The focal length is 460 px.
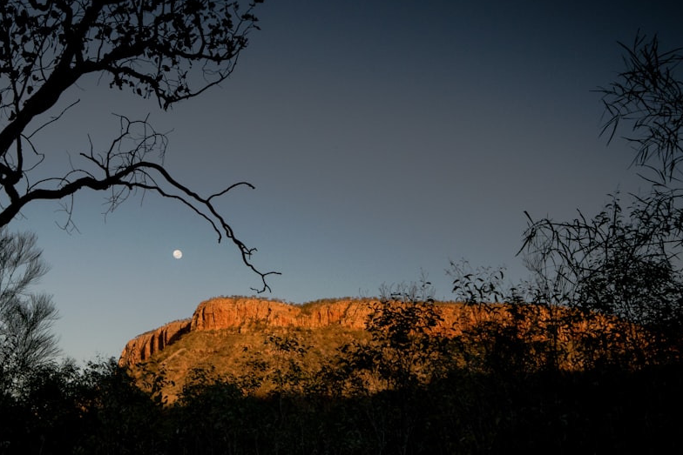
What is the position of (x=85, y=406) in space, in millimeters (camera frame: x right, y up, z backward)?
(-15578, -10940, -27668)

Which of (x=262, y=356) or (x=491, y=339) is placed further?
(x=262, y=356)

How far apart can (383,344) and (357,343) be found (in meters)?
2.06

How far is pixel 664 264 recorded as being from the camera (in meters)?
11.1

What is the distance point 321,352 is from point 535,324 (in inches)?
2424

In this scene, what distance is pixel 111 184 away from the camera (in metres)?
4.34

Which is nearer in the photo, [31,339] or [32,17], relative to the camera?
[32,17]

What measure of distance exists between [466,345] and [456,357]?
112 centimetres

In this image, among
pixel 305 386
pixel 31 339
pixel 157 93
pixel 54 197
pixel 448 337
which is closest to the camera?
pixel 54 197

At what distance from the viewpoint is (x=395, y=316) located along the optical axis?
22400 millimetres

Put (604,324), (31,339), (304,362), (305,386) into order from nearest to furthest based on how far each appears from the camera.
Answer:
(604,324)
(31,339)
(305,386)
(304,362)

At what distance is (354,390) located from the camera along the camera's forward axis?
27.8 meters

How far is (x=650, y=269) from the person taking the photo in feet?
39.3

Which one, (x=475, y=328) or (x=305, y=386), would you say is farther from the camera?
(x=305, y=386)

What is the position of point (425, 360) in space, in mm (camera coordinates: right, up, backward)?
(4212, -6718, -23639)

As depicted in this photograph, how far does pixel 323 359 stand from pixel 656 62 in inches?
2603

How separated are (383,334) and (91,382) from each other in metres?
14.6

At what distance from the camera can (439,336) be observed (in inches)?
955

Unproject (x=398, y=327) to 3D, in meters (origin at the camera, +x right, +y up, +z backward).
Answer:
(2.68, -4.74, -22.10)

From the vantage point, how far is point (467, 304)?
66.2 feet

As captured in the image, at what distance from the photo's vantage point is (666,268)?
9580 mm

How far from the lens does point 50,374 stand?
3096 cm

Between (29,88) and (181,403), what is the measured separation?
39.0 m
